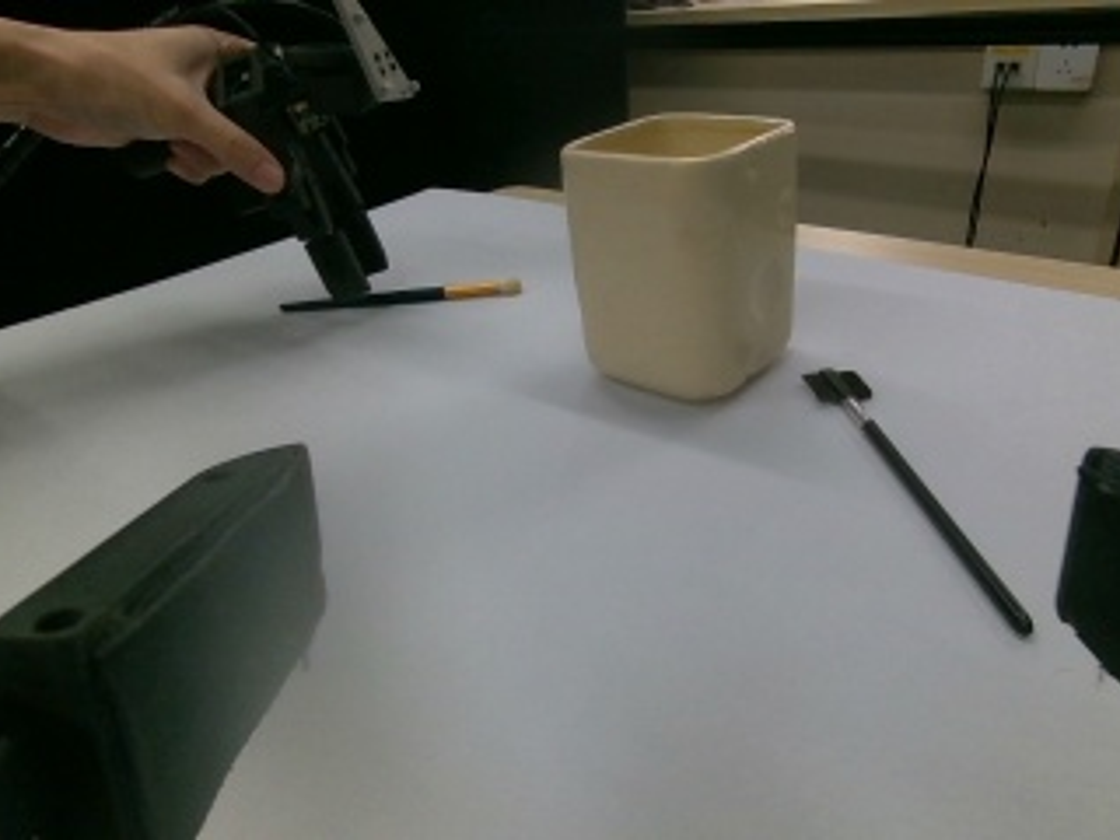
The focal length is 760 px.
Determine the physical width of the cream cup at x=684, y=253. 9.8 cm
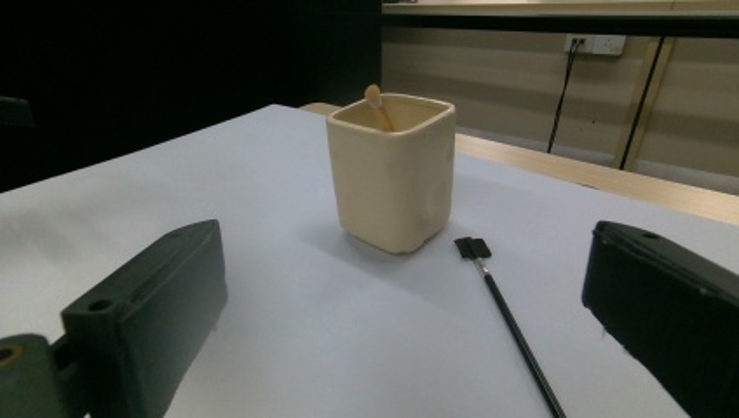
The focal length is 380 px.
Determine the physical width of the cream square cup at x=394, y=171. 9.7 cm
